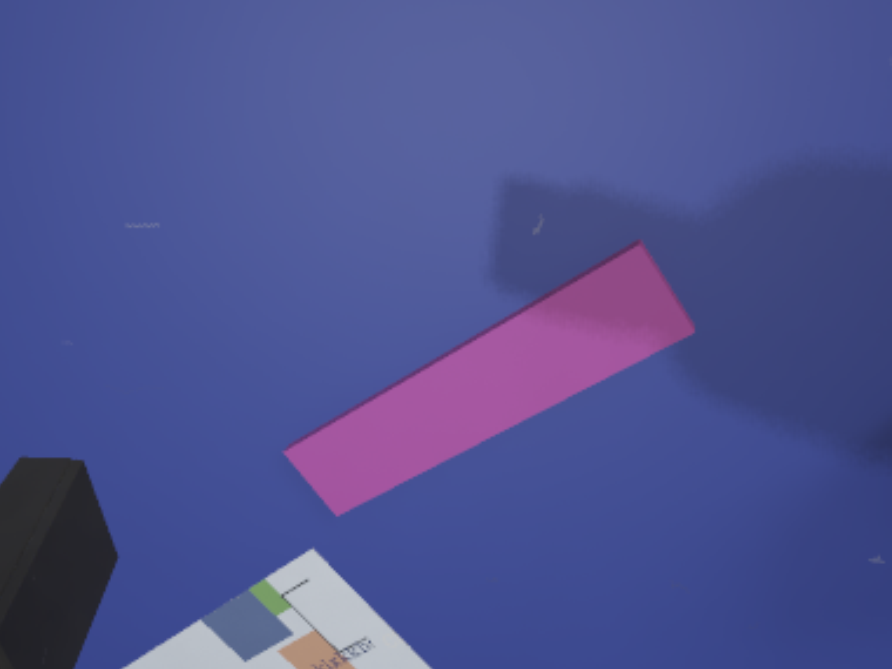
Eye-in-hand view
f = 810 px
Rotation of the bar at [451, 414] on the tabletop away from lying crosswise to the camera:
36°
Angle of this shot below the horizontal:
64°
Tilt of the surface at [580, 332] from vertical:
90°
